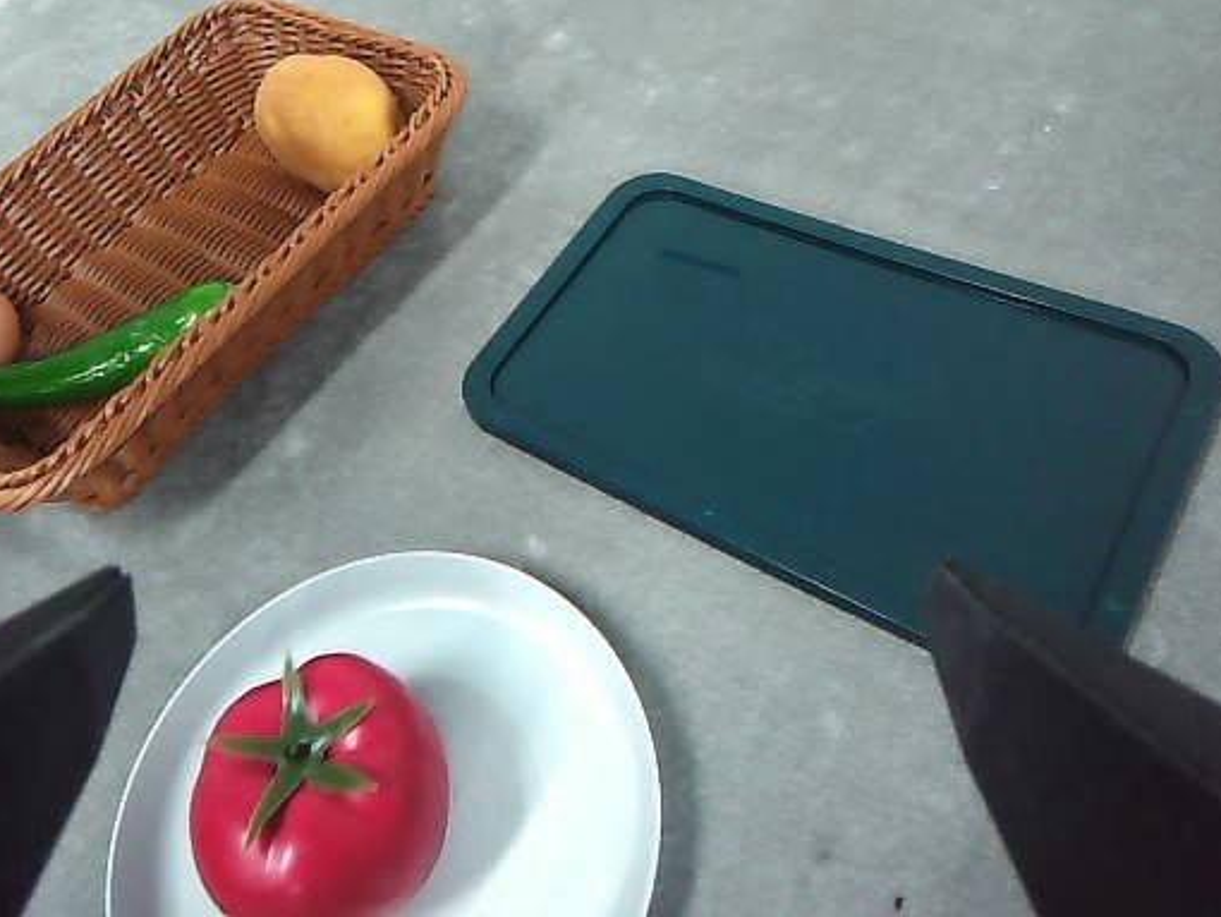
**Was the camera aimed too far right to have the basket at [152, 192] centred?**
yes

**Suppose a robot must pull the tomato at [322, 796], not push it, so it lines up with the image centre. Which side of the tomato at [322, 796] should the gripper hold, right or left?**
right

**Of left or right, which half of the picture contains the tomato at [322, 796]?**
left

